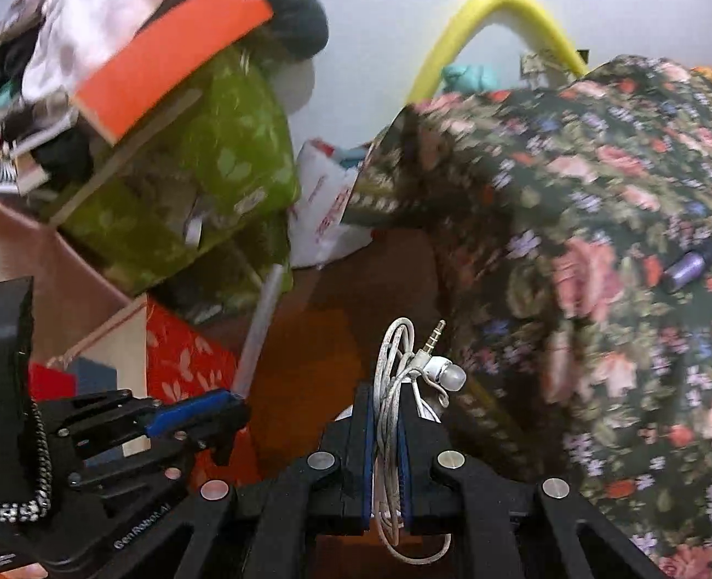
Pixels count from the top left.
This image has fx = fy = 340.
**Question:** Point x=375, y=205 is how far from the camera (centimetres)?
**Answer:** 45.4 cm

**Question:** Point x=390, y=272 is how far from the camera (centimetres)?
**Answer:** 84.1 cm

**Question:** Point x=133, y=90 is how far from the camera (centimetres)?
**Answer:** 26.9 cm

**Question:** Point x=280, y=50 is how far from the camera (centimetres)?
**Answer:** 62.4 cm

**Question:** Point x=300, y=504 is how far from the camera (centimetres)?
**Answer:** 5.9 cm

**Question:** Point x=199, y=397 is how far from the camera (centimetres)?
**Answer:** 17.1 cm

